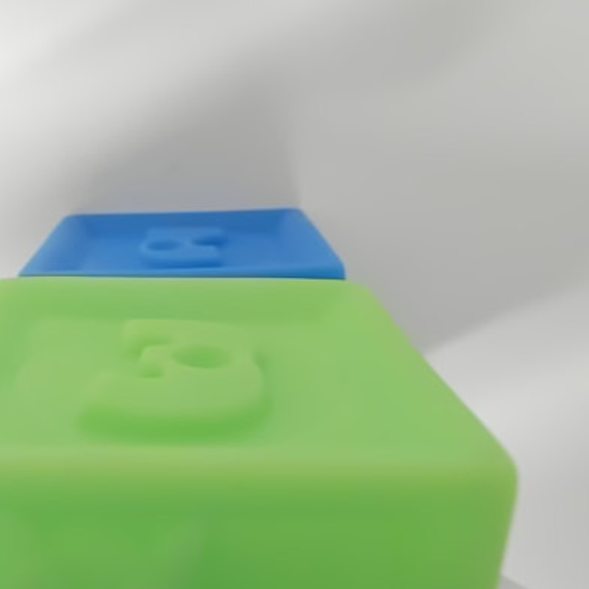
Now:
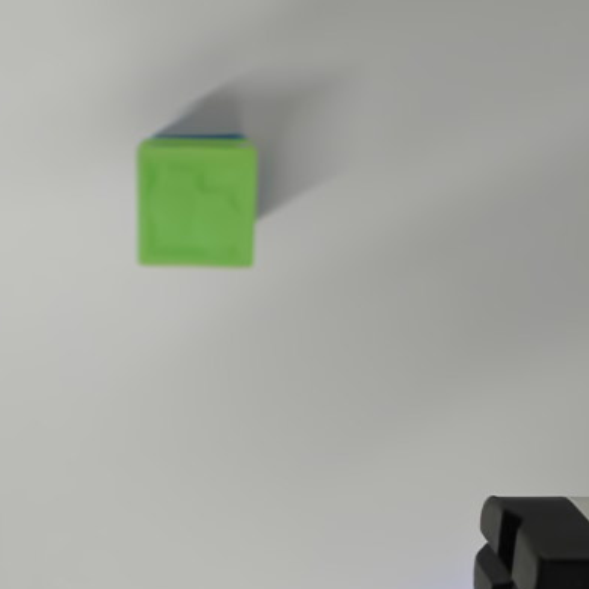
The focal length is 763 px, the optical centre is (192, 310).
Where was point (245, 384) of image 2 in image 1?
out of view
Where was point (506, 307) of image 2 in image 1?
out of view
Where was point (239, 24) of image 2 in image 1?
out of view
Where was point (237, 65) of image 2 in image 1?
[287, 31]
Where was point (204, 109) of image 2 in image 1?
[198, 149]
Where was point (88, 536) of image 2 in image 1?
out of view
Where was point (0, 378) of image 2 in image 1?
out of view
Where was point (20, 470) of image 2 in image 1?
out of view
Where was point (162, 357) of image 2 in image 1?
out of view
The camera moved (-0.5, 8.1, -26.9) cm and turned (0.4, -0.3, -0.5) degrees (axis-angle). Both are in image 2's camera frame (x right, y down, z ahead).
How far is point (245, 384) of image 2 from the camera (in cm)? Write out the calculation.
Match in image 1: out of view, so can't triangulate
Depth: about 48.5 cm
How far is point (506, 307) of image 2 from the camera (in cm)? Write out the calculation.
Match in image 1: out of view, so can't triangulate
Depth: about 46.7 cm
